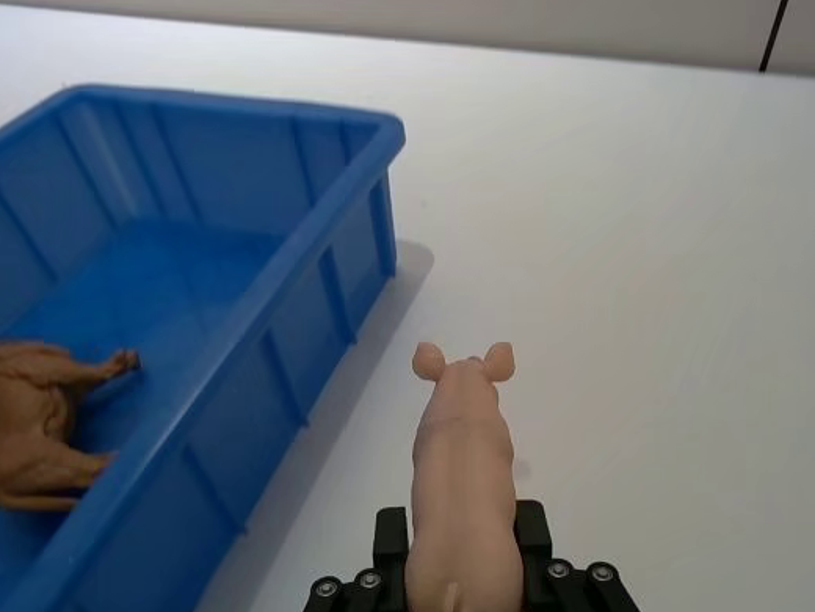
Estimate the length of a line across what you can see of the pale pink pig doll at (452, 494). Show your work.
Actual span ~ 2.7 cm
Opposite edges: (411, 494), (514, 494)
Span in pixels = 514 - 411 = 103 px
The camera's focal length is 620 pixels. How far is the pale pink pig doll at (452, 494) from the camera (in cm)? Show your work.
Depth = focal length * actual span / span in pixels = 620 * 2.7 / 103 = 16.3 cm
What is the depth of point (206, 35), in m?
0.531
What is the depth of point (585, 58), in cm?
46.3
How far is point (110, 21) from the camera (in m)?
0.566
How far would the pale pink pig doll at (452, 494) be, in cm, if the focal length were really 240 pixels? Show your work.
Depth = focal length * actual span / span in pixels = 240 * 2.7 / 103 = 6.3 cm
